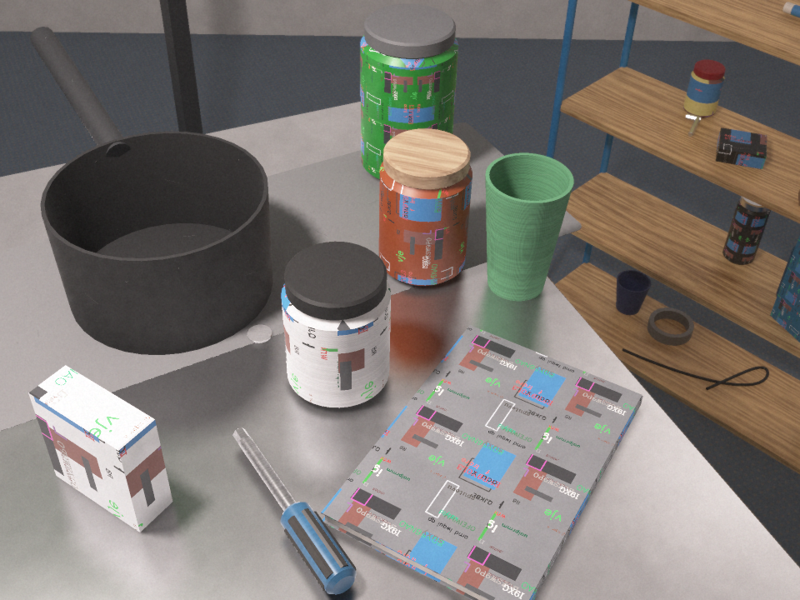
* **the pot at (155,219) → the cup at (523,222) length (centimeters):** 33.0
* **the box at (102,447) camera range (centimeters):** 58.3
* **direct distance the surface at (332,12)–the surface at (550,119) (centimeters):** 82.3
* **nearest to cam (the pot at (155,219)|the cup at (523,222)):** cup
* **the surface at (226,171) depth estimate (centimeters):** 81.7
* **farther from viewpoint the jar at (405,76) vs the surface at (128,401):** jar at (405,76)
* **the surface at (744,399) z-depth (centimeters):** 199.2
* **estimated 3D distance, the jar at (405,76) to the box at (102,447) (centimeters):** 42.1
